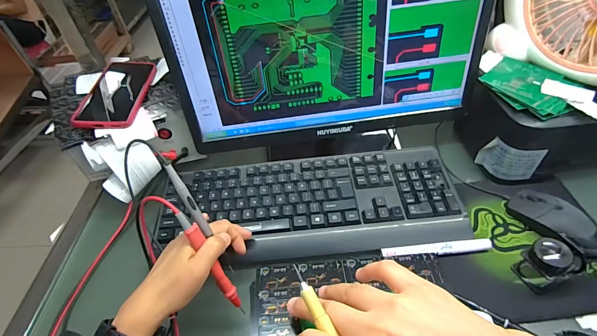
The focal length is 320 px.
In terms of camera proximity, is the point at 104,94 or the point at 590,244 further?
the point at 104,94

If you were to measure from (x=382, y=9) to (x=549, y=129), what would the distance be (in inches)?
10.67

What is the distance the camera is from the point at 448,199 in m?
0.452

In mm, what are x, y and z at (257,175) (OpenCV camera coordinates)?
(-63, 11, 495)

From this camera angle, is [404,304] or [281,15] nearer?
[404,304]

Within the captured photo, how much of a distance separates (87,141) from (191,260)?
24.4cm

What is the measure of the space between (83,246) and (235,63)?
1.139 feet

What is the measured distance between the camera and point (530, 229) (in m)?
0.444

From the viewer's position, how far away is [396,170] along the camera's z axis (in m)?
0.487

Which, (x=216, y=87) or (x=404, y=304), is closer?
(x=404, y=304)

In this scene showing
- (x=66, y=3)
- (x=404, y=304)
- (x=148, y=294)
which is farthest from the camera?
(x=66, y=3)

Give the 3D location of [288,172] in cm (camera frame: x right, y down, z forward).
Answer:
(-1.6, 0.7, 49.5)

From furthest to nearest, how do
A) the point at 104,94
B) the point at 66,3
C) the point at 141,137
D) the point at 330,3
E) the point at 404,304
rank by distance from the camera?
1. the point at 104,94
2. the point at 66,3
3. the point at 141,137
4. the point at 330,3
5. the point at 404,304

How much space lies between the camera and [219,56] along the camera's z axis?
1.400 ft

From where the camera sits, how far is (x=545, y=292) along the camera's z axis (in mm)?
383

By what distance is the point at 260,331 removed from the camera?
26.6cm

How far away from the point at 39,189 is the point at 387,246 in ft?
5.636

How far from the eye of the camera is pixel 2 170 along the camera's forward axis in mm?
1352

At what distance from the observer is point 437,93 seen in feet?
1.622

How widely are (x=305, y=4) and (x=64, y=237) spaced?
1.568 feet

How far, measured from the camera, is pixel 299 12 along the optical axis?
0.406 metres

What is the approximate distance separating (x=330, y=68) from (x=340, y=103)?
0.181ft

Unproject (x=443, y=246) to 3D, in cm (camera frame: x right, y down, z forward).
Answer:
(19.0, 10.3, 41.9)
